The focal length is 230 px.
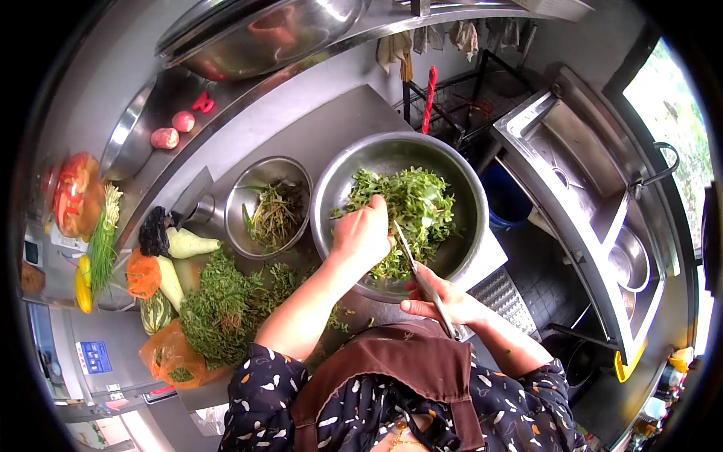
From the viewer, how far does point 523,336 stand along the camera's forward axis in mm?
285

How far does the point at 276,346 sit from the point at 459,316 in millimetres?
257

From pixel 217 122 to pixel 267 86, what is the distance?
97 mm

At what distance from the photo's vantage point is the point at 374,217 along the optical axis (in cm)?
32.2

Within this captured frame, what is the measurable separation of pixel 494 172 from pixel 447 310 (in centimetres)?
87.6

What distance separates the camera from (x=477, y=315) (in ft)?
0.97

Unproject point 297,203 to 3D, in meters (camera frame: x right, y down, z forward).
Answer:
(-0.197, -0.100, 0.629)

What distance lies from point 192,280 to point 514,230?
1620 millimetres

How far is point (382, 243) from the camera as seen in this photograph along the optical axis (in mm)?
327

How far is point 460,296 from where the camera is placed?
1.016 ft

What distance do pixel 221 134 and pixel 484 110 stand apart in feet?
3.53

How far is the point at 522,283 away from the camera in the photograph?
1251 mm

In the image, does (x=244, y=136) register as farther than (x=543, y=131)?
No

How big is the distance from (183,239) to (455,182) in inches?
34.40

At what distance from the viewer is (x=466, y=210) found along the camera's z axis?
0.52 m

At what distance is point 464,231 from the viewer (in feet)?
1.74

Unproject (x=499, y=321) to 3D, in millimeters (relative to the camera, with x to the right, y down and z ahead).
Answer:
(200, 126, 292)

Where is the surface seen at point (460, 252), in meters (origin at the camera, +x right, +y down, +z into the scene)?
(0.210, 0.032, 0.494)

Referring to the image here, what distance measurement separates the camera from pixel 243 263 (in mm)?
676
